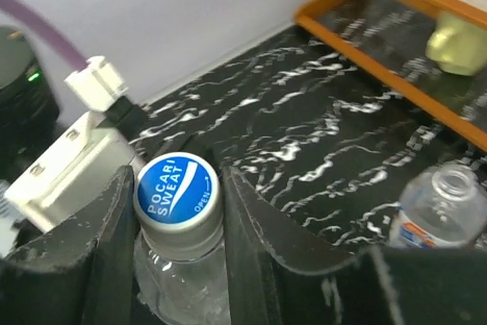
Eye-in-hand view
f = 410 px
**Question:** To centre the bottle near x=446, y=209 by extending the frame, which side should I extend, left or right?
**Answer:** Right.

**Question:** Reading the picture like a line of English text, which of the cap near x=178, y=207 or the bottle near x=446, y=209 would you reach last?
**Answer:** The bottle.

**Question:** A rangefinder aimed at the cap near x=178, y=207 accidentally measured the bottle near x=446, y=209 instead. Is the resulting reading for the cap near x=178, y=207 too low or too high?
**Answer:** Too high.

